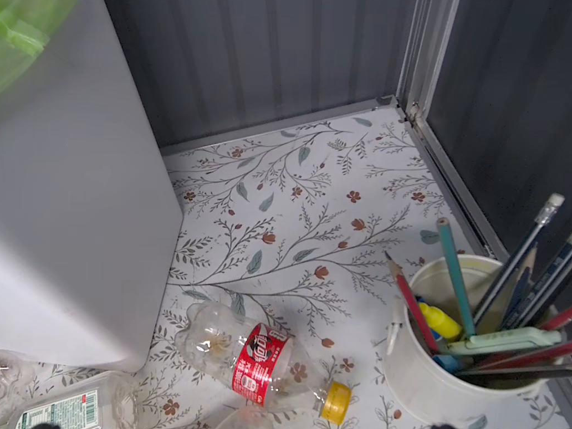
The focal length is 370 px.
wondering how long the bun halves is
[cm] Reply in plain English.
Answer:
This photo doesn't show any bun halves.
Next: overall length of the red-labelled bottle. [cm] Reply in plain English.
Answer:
15.8 centimetres, roughly.
